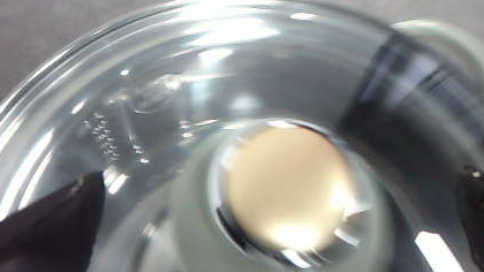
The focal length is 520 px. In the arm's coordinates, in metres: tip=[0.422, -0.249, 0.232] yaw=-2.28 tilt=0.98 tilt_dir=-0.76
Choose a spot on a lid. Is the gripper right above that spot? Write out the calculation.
Lid: at (280, 143)
Where the gripper would land: (275, 222)
Offset right in the picture ≈ 0.002 m
Offset up in the picture ≈ 0.025 m
Picture right, in the arm's axes = (cos(yaw), sin(yaw)) = (cos(-2.28), sin(-2.28)) = (-0.651, -0.759)
Picture up, in the arm's axes = (-sin(yaw), cos(yaw)) = (0.759, -0.651)
Move = offset right · picture right + offset up · picture up = 0.002 · (-0.651, -0.759) + 0.025 · (0.759, -0.651) = (0.018, -0.018) m
Goal = tip + move = (0.422, -0.249) + (0.018, -0.018) = (0.440, -0.267) m
Length of the move = √(0.018² + (-0.018)²) = 0.025 m
Lined up (within 0.02 m)? 0.025 ≥ 0.02, so no
